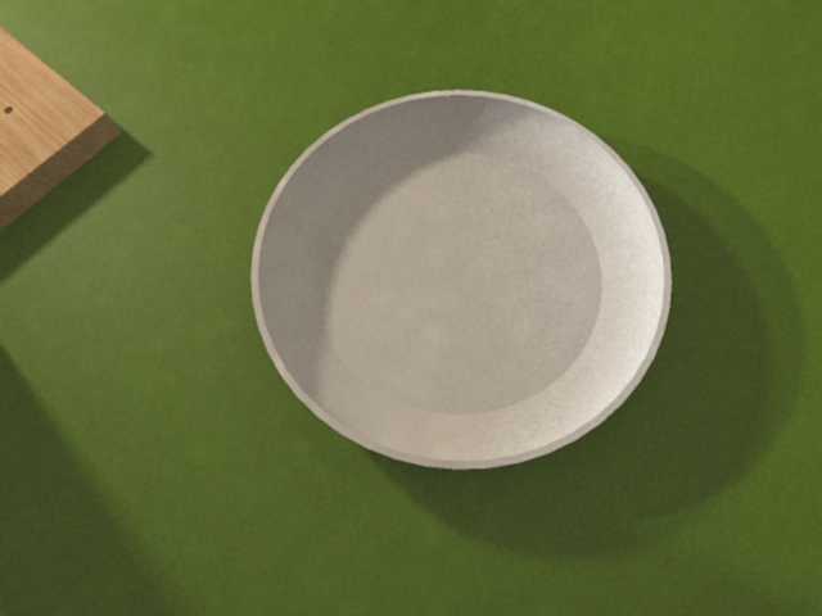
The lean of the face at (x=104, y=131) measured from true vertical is 0°.
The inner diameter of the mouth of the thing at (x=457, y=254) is 19.6 centimeters.
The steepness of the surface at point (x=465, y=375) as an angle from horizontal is 0°.
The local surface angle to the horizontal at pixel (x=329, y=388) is 31°.
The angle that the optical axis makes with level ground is 69°.
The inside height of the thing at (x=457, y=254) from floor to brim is 2.0 centimeters.
